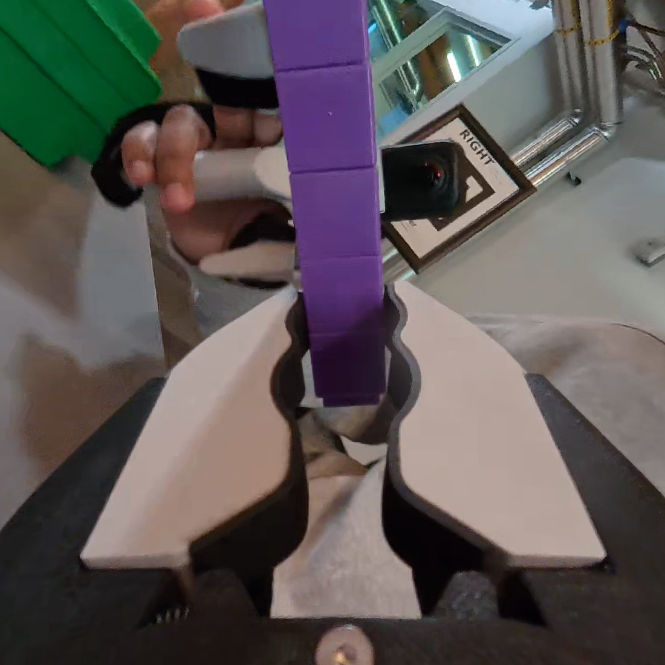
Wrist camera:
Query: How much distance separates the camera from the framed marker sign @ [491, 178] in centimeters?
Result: 96.6 centimetres
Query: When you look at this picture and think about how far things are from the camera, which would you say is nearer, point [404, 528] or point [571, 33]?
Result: Point [404, 528]
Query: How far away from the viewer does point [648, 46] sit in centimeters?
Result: 293.8 centimetres
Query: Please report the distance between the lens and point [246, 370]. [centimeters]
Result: 9.6 centimetres
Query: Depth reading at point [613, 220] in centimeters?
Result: 281.2 centimetres
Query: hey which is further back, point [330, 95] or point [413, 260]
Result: Point [413, 260]
